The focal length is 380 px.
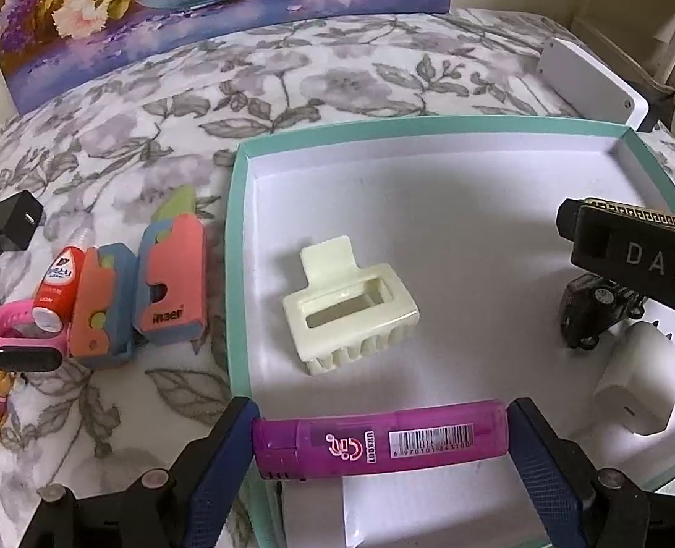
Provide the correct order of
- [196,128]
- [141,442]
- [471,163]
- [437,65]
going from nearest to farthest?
[141,442] → [471,163] → [196,128] → [437,65]

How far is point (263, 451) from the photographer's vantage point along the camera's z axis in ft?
0.342

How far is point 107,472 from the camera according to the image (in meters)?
0.150

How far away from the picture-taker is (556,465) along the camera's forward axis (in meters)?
0.069

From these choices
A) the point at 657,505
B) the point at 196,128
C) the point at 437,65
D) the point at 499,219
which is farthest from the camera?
the point at 437,65

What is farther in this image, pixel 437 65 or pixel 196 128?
pixel 437 65

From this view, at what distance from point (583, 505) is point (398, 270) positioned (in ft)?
0.490

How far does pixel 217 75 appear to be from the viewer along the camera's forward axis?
314 mm

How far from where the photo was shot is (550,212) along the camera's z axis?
0.211 m

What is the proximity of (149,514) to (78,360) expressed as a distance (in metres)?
0.143

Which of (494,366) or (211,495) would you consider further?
(494,366)

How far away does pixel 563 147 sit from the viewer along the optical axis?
0.238 meters

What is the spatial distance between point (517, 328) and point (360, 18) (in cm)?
38.4

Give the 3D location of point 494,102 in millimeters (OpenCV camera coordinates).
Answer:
(126, -145, 275)

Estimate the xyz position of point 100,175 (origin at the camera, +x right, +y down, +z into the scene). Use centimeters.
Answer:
(-19.2, -8.2, 25.7)

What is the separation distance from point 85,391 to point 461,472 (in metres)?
0.200

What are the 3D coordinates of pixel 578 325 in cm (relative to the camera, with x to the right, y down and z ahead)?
(11.4, 2.3, 15.4)

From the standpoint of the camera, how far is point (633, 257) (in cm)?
8.7

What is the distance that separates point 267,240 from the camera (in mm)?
210

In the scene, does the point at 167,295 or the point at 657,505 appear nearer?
the point at 657,505

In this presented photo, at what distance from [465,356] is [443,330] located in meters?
0.016

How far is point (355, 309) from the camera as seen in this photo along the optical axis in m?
0.163

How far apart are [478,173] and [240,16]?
33.6cm
